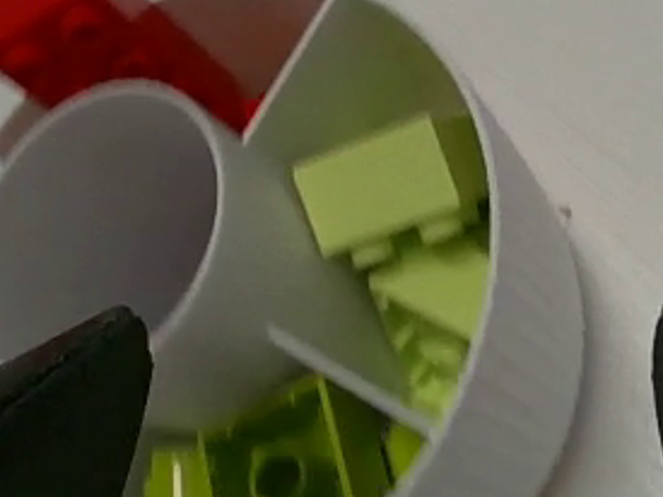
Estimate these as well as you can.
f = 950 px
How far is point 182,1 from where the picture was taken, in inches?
9.1 inches or so.

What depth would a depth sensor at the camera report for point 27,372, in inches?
Somewhere near 4.7 inches.

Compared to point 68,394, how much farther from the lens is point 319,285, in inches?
2.7 inches farther.

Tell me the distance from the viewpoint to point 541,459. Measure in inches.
Maybe 8.1 inches.

